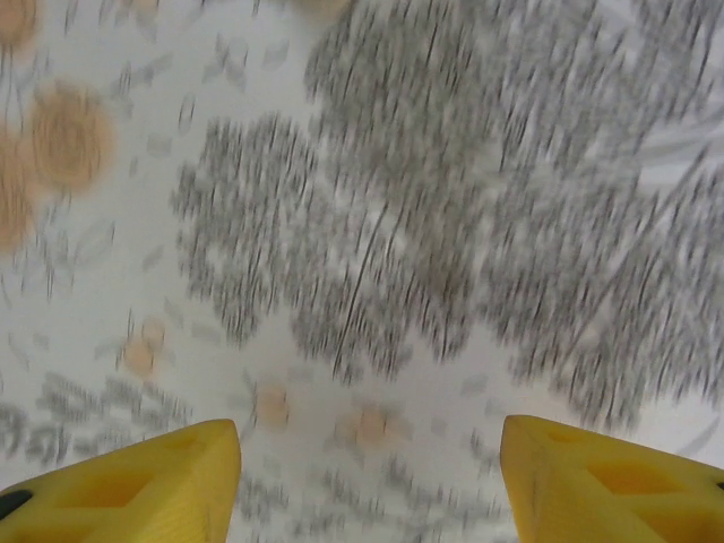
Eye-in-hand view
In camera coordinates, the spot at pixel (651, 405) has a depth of 3.7 in.
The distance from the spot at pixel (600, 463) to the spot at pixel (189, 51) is 5.0 in.
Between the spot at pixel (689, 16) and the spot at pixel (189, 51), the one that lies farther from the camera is the spot at pixel (189, 51).
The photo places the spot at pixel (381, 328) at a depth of 4.3 in.
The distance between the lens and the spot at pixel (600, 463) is 2.8 in.
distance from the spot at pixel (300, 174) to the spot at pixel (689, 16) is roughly 3.2 in
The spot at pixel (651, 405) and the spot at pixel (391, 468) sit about 2.5 in from each other.
